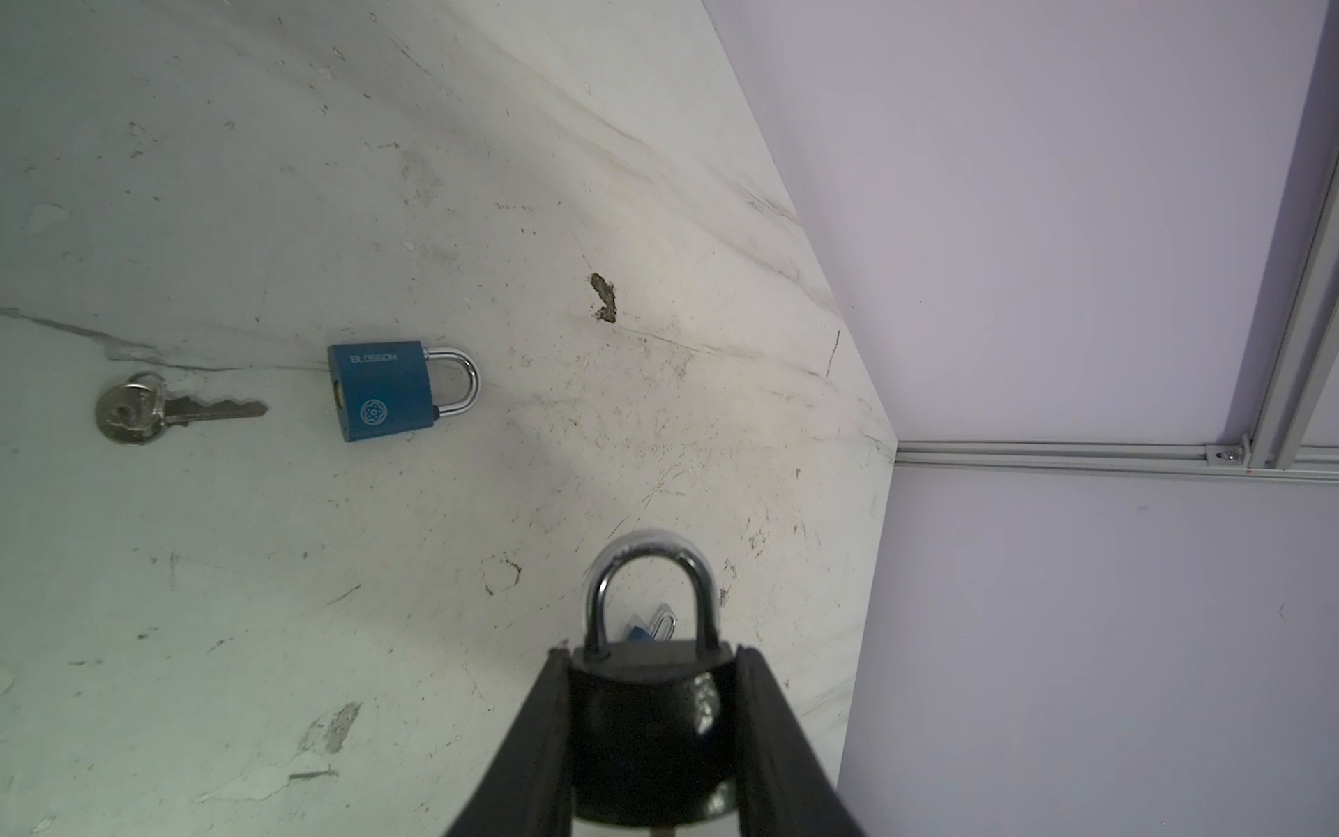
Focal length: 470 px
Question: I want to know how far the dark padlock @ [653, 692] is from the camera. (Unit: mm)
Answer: Somewhere near 84mm.

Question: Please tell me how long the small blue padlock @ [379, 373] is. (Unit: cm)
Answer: About 6.5cm, I think.

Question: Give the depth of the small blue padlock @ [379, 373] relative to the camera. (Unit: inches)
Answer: 7.9in from the camera.

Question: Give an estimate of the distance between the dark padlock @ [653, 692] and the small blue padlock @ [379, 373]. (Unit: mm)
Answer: My estimate is 176mm.

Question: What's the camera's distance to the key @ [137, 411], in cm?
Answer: It's about 15.7cm away.

